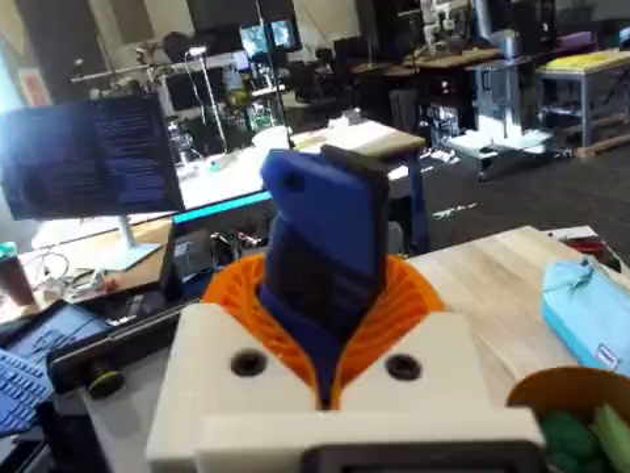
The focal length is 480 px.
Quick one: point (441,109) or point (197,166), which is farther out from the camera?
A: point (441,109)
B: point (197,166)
A
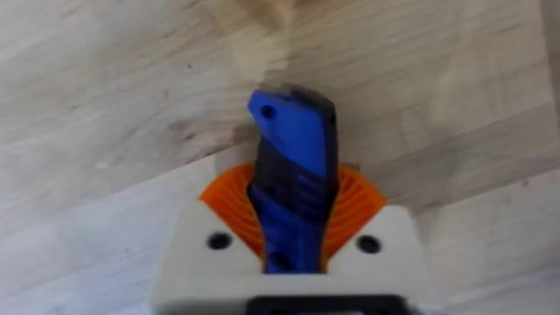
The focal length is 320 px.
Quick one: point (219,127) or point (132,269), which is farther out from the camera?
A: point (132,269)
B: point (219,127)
A
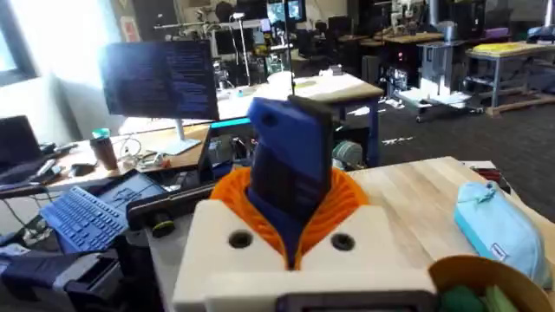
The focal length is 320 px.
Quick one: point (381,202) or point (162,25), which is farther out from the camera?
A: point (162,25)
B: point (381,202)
A
